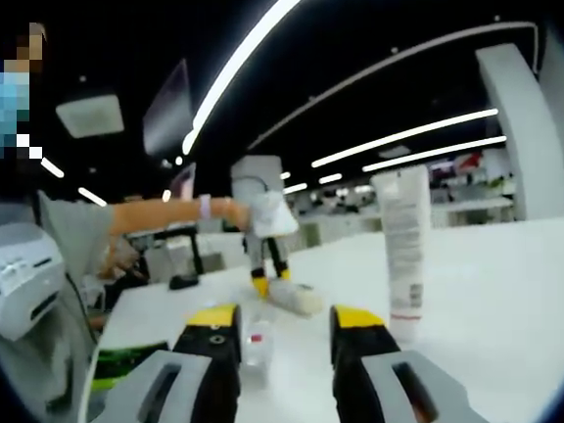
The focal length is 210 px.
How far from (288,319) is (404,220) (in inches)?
8.83

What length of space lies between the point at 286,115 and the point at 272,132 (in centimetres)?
58.3

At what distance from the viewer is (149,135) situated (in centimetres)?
97.4

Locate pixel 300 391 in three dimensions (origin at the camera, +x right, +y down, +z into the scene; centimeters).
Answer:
(1.5, 16.3, 13.6)

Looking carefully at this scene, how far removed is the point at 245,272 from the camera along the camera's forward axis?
2.070 feet

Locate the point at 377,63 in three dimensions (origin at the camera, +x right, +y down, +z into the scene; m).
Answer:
(1.202, -1.918, 1.957)

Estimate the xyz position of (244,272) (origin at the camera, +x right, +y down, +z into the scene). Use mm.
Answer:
(-120, 193, 632)

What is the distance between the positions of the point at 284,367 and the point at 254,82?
3.31 m

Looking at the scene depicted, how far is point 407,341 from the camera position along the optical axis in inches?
6.64

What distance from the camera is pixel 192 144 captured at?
3851 mm

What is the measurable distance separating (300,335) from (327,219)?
3.07m

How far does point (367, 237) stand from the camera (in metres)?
0.94

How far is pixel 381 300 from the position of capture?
29.2cm

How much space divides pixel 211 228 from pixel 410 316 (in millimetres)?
4945

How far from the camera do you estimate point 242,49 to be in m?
1.57

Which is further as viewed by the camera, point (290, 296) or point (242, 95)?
point (242, 95)

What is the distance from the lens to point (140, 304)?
1.254ft

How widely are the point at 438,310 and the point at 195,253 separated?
1019mm

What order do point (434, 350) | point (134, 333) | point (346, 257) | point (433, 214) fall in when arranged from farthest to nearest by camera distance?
point (433, 214) > point (346, 257) > point (134, 333) > point (434, 350)

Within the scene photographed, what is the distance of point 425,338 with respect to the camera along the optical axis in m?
0.16

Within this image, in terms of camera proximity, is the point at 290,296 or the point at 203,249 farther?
the point at 203,249

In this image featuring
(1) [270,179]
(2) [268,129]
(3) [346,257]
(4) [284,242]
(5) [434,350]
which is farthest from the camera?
(1) [270,179]

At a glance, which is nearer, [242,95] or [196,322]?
[196,322]
